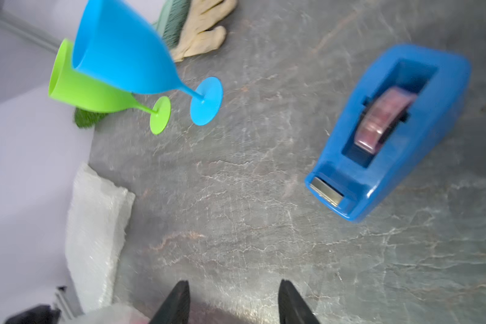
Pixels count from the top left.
[request] From the camera's view, to which side is the gripper displaced from the blue tape dispenser at x=391, y=133, left or right?
A. left B. right
[reply] A
[request] Drawing a vertical line through the glove at x=203, y=34, how many of the blue tape dispenser at x=391, y=133 and the glove at x=203, y=34 lie strictly to its left in the picture: one or none?
A. one B. none
[reply] B
[request] Pulled directly away from the camera, would the glove at x=203, y=34 lead the way ahead of the blue tape dispenser at x=391, y=133?
A. yes B. no
[reply] A
